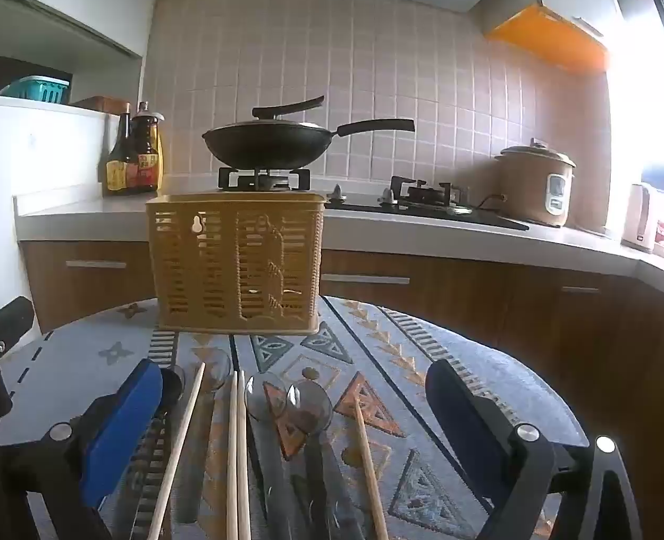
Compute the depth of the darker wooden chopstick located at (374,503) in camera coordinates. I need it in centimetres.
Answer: 15.9 cm
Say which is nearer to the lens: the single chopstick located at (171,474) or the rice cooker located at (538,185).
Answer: The single chopstick
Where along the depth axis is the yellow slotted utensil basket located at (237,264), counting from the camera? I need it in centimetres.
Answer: 31.3 cm
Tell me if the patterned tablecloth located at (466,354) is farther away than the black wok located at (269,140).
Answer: No
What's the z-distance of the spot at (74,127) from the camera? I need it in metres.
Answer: 0.567 m
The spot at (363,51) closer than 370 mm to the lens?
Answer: No
